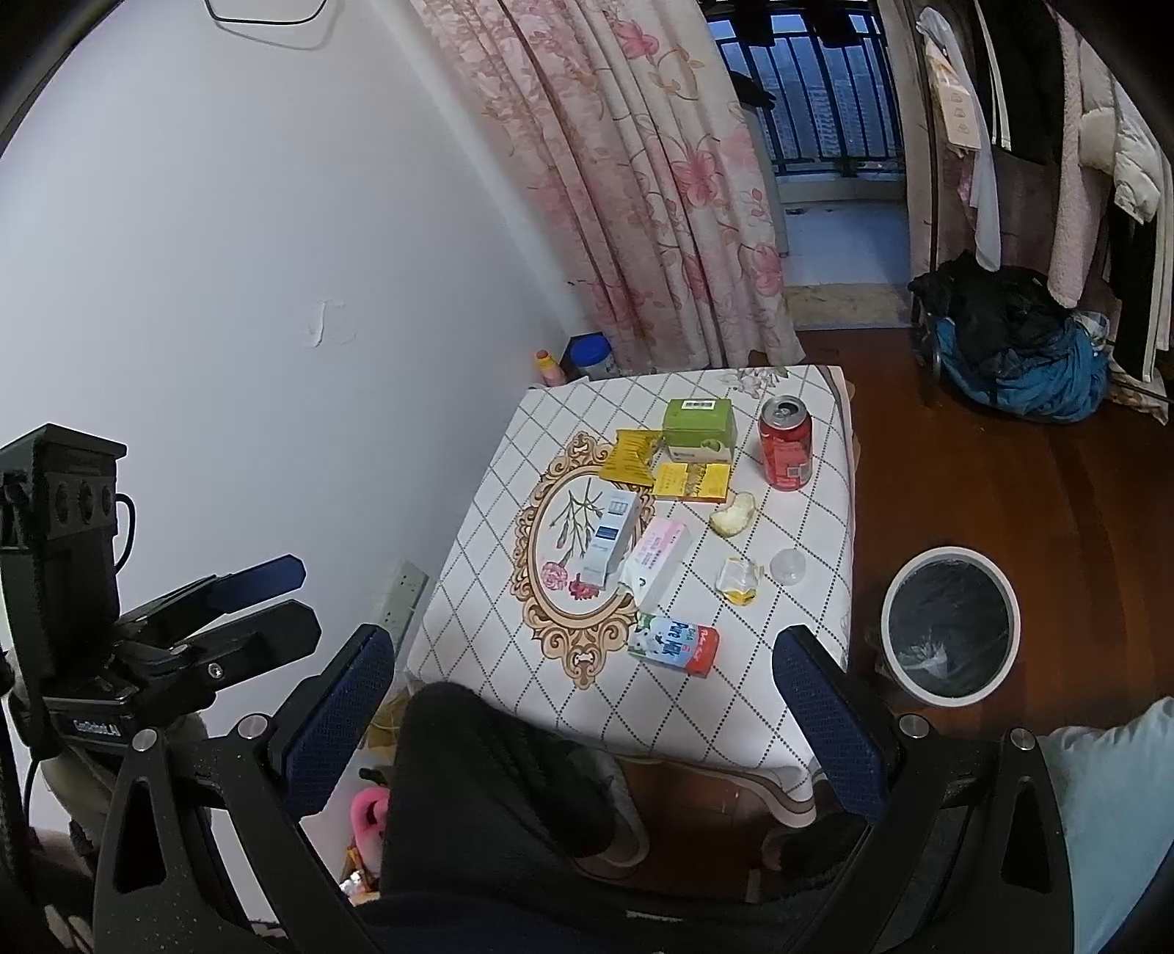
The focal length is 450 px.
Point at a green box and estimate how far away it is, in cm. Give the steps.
Location: (698, 428)
Endpoints: (662, 430), (736, 430)
Apparent size = 736 - 662 = 74 px
Actual size ≈ 9.7 cm
Depth = focal length · actual size / apparent size = 450 · 9.7 / 74 = 59.0 cm
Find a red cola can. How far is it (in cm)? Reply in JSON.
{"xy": [784, 422], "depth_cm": 45.7}
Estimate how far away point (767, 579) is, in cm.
47.9
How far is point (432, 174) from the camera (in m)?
0.929
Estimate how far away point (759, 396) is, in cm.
64.0
